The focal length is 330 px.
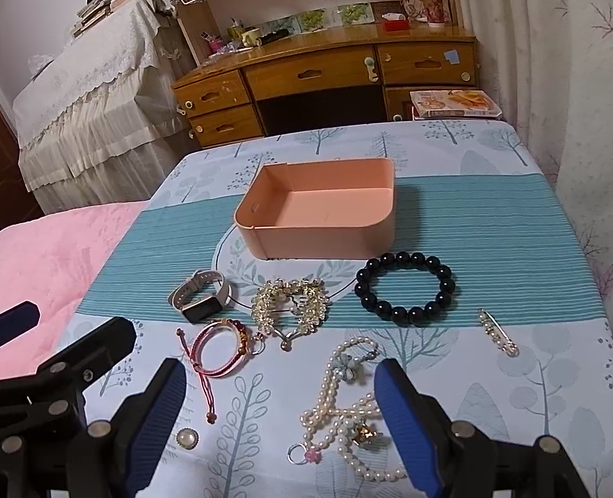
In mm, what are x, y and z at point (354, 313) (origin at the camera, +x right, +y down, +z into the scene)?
(45, 59, 296)

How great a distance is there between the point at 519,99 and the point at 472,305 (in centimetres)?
71.3

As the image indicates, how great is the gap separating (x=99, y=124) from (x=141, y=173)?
34.3 centimetres

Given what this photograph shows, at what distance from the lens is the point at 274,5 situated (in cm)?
130.1

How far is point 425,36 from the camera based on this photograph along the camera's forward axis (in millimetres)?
858

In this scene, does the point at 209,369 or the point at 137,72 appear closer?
the point at 209,369

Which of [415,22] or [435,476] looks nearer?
[435,476]

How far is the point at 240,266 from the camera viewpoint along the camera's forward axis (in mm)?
378

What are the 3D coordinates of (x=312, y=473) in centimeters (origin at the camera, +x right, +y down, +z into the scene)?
(0.7, 16.5, 20.1)

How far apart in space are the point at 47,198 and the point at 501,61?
2615 mm

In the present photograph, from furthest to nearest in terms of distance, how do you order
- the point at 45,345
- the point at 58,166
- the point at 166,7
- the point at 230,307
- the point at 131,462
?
the point at 58,166
the point at 166,7
the point at 45,345
the point at 230,307
the point at 131,462

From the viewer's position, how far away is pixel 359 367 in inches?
10.12

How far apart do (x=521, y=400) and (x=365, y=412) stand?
0.129 metres

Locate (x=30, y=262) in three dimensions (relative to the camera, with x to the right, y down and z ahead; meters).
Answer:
(-0.991, 0.026, 0.870)

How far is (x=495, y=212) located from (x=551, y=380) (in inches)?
8.22

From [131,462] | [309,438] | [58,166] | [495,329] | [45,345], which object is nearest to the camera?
[131,462]

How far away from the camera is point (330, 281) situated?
33.1 cm

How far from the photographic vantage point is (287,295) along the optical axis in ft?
1.084

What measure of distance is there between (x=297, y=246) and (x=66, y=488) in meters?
0.309

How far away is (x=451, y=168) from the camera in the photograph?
419 mm

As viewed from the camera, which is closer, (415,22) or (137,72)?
(415,22)

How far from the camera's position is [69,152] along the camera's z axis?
1.440m

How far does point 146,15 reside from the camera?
3.499 feet
